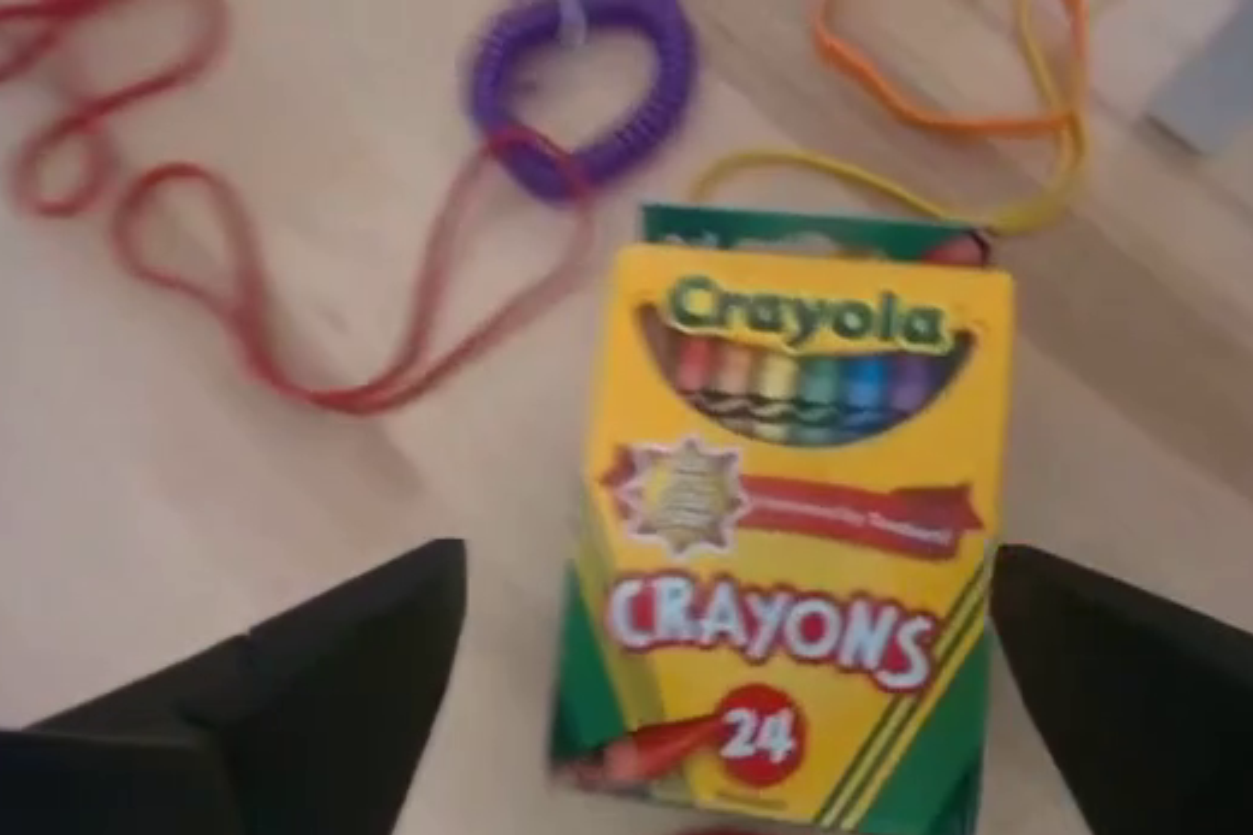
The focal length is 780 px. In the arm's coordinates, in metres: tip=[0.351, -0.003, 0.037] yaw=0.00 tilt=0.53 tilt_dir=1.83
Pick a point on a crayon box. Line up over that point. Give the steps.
Crayon box: at (797, 554)
Going straight down, the gripper lands at: (753, 570)
Error right in the picture ≈ 0.007 m
Error up in the picture ≈ 0.002 m
Picture right, in the arm's axes = (cos(yaw), sin(yaw)) = (cos(0.00), sin(0.00)) = (1.000, 0.000)
Picture up, in the arm's axes = (-sin(yaw), cos(yaw)) = (0.000, 1.000)
Move = error right × picture right + error up × picture up = 0.007 × (1.000, 0.000) + 0.002 × (0.000, 1.000) = (0.007, 0.002) m
New position = tip + move = (0.351, -0.003) + (0.007, 0.002) = (0.358, -0.001) m
Length of the move = √(0.007² + 0.002²) = 0.007 m
Lined up before the move (within 0.02 m)? 0.007 < 0.02, so yes
